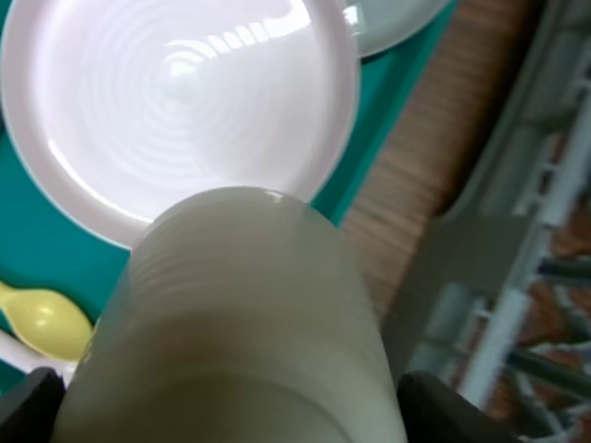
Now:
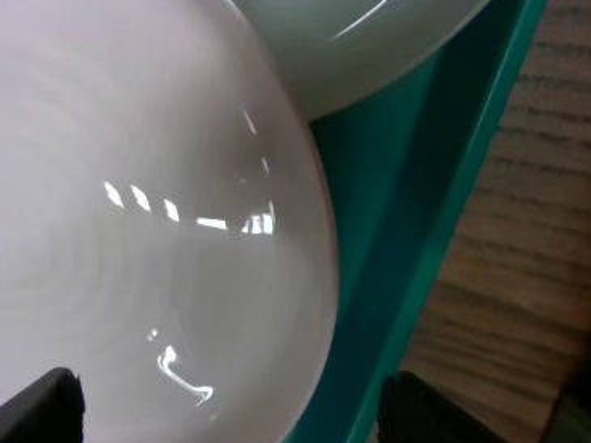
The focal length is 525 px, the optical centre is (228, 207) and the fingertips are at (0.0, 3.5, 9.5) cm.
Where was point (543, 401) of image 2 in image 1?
[418, 223]
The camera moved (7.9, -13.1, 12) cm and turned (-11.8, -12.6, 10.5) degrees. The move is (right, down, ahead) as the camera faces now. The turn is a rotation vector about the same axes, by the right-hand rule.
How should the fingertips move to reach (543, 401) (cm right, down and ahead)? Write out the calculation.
Same point in image 1: (418, 223)
Lens distortion: small
Without the rotation = (418, 223) rotated by (11.8, 12.6, -10.5) degrees = (558, 58)
Shift in y = 58 - 401 = -343 px
Pixels from centre = 58 - 207 = -149 px
Depth = (focal length · move down - pixels from centre · move ahead) / shift = (525 · (-13.1) - (-149) · 12) / (-343) = (-6877.5 - (-1788)) / (-343) = -5089.5 / (-343) = 14.8 cm
Right of the camera ≈ 9.0 cm
Down from the camera ≈ 5.6 cm
Offset = (right, down, depth) - fingertips = (9.0, 5.6, 14.8) - (0.0, 3.5, 9.5) = (9.0, 2.1, 5.3) cm
If I closed now, would that point be between the fingertips? no
